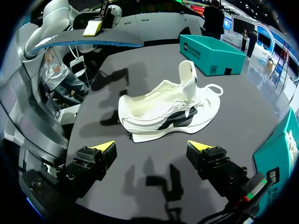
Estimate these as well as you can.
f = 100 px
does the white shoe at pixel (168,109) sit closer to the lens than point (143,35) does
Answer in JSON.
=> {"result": true}
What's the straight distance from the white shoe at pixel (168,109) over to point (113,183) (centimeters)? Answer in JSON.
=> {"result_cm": 22.6}
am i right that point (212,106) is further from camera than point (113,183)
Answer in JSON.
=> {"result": true}
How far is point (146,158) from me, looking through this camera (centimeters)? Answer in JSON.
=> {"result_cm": 22.3}
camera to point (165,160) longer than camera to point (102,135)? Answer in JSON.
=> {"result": false}
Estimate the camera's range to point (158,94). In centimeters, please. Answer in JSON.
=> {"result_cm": 23.8}
